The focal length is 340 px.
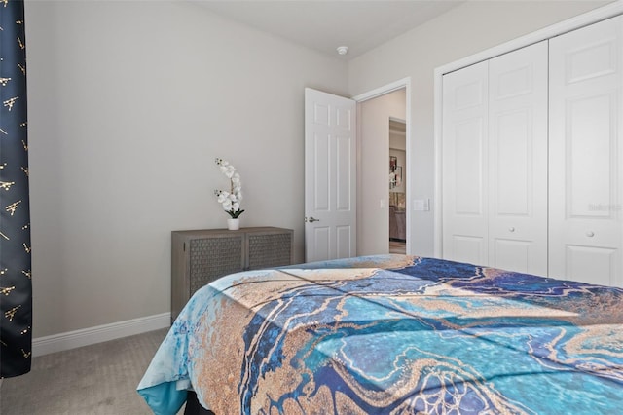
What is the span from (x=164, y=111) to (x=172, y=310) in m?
1.66

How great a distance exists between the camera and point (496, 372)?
1.92ft

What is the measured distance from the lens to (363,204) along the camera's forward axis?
430 cm

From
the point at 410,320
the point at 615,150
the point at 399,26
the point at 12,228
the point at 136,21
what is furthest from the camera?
the point at 399,26

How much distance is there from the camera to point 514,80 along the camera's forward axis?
2680 mm

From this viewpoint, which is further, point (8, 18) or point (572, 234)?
point (572, 234)

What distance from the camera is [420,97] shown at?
10.9ft

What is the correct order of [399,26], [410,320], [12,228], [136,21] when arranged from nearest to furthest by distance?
[410,320] → [12,228] → [136,21] → [399,26]

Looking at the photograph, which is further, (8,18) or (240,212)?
(240,212)

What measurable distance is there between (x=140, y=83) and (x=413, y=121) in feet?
8.06

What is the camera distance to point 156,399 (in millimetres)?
1258

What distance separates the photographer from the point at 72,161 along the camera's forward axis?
248cm

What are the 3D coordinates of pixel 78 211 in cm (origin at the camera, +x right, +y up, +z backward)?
(-170, -3, -250)

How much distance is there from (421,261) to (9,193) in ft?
7.17

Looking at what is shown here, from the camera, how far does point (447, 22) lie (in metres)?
3.10

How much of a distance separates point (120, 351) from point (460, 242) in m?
2.83

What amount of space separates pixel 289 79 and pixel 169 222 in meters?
1.92

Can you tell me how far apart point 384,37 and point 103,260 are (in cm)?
332

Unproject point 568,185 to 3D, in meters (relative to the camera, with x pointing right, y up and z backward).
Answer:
(1.80, 0.15, -2.40)

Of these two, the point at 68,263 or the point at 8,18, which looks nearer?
the point at 8,18

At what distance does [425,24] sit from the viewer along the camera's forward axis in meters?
3.27

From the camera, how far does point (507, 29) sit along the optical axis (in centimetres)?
270

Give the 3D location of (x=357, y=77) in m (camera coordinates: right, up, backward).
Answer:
(0.54, 1.52, -4.03)
